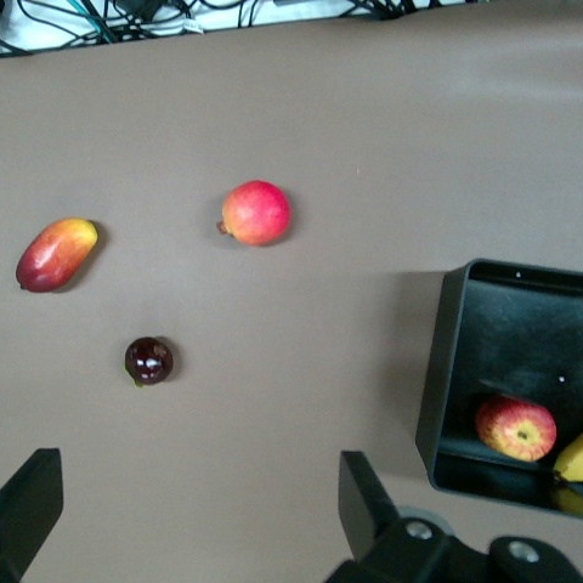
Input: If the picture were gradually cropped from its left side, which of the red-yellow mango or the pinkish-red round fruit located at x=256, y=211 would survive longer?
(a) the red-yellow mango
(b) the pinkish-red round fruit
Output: (b)
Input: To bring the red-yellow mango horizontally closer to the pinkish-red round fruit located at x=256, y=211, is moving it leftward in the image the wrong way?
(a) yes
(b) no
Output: (a)
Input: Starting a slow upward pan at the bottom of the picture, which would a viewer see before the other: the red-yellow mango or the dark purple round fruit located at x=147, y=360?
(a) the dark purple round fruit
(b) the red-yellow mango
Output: (a)
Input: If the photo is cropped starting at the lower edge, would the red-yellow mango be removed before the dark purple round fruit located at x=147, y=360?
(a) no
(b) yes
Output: (a)
